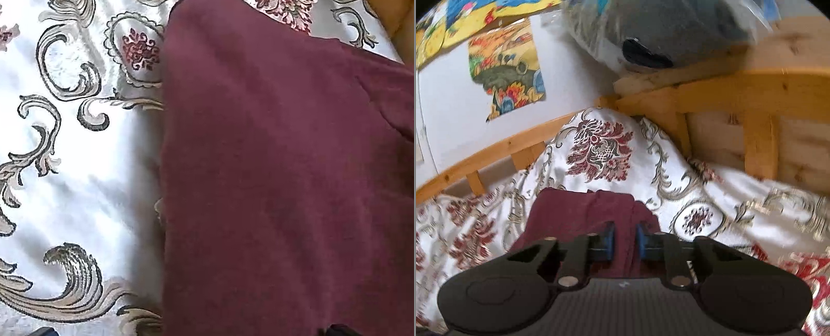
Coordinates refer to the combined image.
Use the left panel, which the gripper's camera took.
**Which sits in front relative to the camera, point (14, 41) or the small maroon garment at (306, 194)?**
The small maroon garment at (306, 194) is nearer the lens.

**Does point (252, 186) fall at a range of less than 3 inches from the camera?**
No

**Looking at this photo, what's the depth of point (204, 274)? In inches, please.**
6.5 inches, roughly.

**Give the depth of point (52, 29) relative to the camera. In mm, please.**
About 308 millimeters from the camera.

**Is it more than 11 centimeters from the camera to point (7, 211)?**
Yes

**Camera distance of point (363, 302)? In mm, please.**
The camera is 170 millimeters from point (363, 302).

